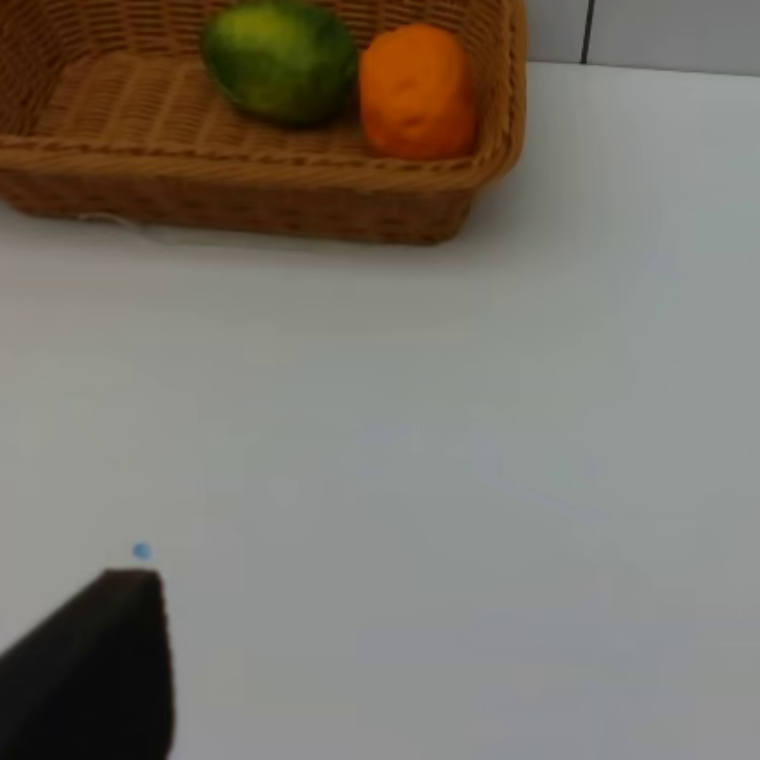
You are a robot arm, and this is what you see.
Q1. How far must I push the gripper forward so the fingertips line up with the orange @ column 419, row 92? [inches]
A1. About 16.9 inches.

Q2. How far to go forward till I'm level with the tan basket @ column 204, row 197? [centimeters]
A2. About 40.9 centimeters.

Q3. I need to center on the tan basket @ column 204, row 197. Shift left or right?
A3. Left.

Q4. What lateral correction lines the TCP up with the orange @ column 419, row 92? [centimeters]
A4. 2.6 centimeters left.

